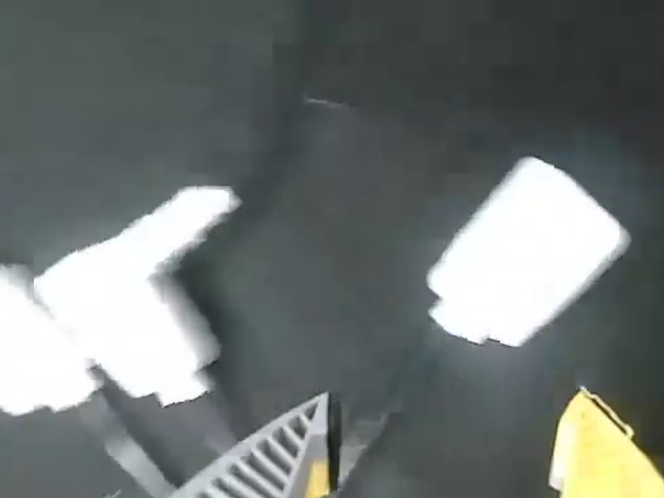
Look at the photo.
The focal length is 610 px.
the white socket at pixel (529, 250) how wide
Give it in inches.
1.6
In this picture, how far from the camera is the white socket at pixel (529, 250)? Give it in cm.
19.4
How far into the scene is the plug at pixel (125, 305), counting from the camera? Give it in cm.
19.9
